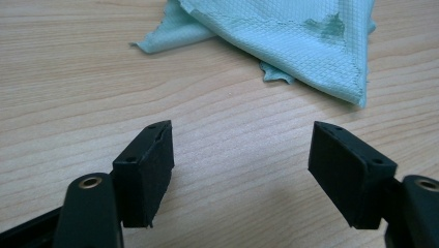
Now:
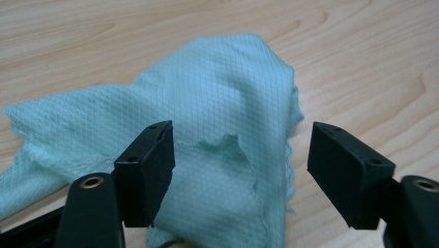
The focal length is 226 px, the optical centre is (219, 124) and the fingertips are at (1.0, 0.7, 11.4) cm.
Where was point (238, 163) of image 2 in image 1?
[335, 34]
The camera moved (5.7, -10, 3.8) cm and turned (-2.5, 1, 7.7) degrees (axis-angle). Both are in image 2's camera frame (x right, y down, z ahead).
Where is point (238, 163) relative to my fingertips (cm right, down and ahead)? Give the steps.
In image 1: (335, 34)
Lens distortion: small
Without the rotation = (335, 34) rotated by (2.5, -1, -7.7) degrees = (318, 8)
Shift in y = 8 - 163 = -155 px
Pixels from centre = 8 - 124 = -116 px
Depth = (focal length * move down - pixels from centre * move ahead) / shift = (226 * (-10) - (-116) * 3.8) / (-155) = (-2260 - (-440.8)) / (-155) = -1819.2 / (-155) = 11.7 cm
Right of the camera = (x - centre x) * depth / focal length = (238 - 219) * 11.7 / 226 = 1.0 cm
Down from the camera = (y - centre y) * depth / focal length = (163 - 124) * 11.7 / 226 = 2.0 cm
From the fingertips = (right, down, depth) - fingertips = (1.0, 2.0, 11.7) - (1.0, 0.7, 11.4) = (0.0, 1.3, 0.3) cm
Between the fingers? maybe
